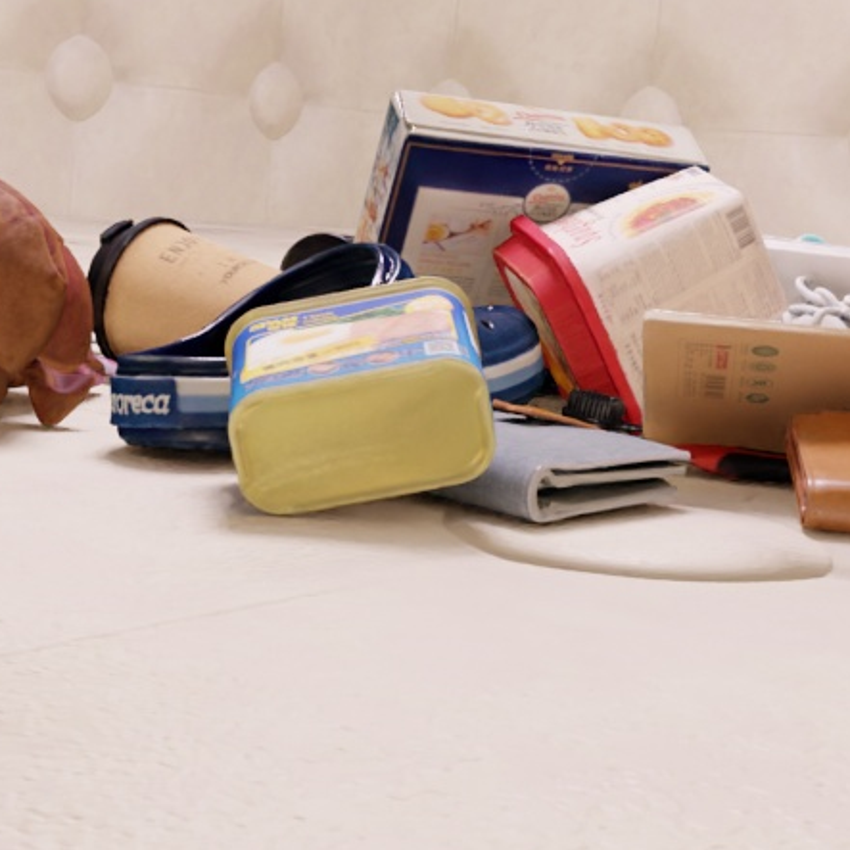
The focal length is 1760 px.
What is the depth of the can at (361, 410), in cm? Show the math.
Edges: (227, 424), (484, 374)
Real size across the view ≈ 10.1 cm
Size in the image = √((484 − 227)² + (424 − 374)²) = 262 px
Distance from the camera = focal length × real size ÷ size in the image = 1760 × 10.1 ÷ 262 = 67.8 cm
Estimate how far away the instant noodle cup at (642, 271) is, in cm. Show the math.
Edges: (543, 346), (760, 230)
Real size across the view ≈ 13.2 cm
Size in the image = √((760 − 543)² + (346 − 230)²) = 246 px
Distance from the camera = focal length × real size ÷ size in the image = 1760 × 13.2 ÷ 246 = 94.4 cm
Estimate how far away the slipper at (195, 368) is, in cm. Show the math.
Edges: (109, 406), (536, 332)
Real size across the view ≈ 20.6 cm
Size in the image = √((536 − 109)² + (406 − 332)²) = 433 px
Distance from the camera = focal length × real size ÷ size in the image = 1760 × 20.6 ÷ 433 = 83.7 cm
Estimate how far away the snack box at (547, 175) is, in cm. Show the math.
Edges: (383, 119), (707, 165)
Real size across the view ≈ 18.9 cm
Size in the image = √((707 − 383)² + (165 − 119)²) = 327 px
Distance from the camera = focal length × real size ÷ size in the image = 1760 × 18.9 ÷ 327 = 101.7 cm
